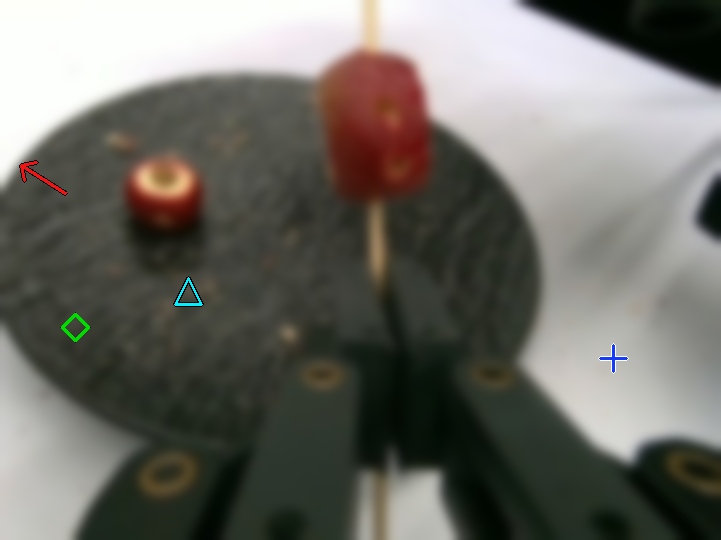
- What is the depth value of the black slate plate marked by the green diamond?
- 144 millimetres
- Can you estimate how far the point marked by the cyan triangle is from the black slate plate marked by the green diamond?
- 39 millimetres
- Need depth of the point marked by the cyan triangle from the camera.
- 172 millimetres
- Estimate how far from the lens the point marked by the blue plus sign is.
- 203 millimetres
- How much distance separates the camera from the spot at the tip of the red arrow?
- 181 millimetres
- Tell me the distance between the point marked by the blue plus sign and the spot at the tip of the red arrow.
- 247 millimetres
